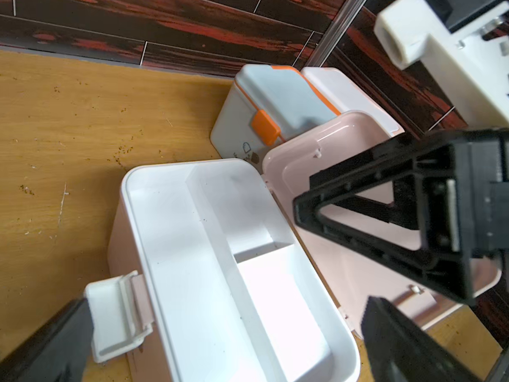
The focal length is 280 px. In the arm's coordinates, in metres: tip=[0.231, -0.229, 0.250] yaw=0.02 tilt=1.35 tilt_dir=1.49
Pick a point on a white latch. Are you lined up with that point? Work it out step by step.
White latch: at (117, 296)
Spot straight below the gripper: below the image
Offset right in the image ≈ -0.023 m
Offset up in the image ≈ 0.051 m
Image right, in the arm's axes = (cos(yaw), sin(yaw)) = (cos(0.02), sin(0.02)) = (1.000, 0.020)
Image up, in the arm's axes = (-sin(yaw), cos(yaw)) = (-0.020, 1.000)
Move = offset right · image right + offset up · image up = -0.023 · (1.000, 0.020) + 0.051 · (-0.020, 1.000) = (-0.024, 0.051) m
Target = tip + move = (0.231, -0.229) + (-0.024, 0.051) = (0.207, -0.178) m
Length of the move = √((-0.024)² + 0.051²) = 0.056 m
Lined up (within 0.02 m)? 0.056 ≥ 0.02, so no
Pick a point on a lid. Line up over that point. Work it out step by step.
Lid: at (278, 89)
Spot straight below the gripper: below the image
Offset right in the image ≈ 0.130 m
Offset up in the image ≈ 0.354 m
Image right, in the arm's axes = (cos(yaw), sin(yaw)) = (cos(0.02), sin(0.02)) = (1.000, 0.020)
Image up, in the arm's axes = (-sin(yaw), cos(yaw)) = (-0.020, 1.000)
Move = offset right · image right + offset up · image up = 0.130 · (1.000, 0.020) + 0.354 · (-0.020, 1.000) = (0.123, 0.357) m
Target = tip + move = (0.231, -0.229) + (0.123, 0.357) = (0.354, 0.128) m
Length of the move = √(0.123² + 0.357²) = 0.378 m
Lined up to begin with (within 0.02 m)? 0.378 ≥ 0.02, so no
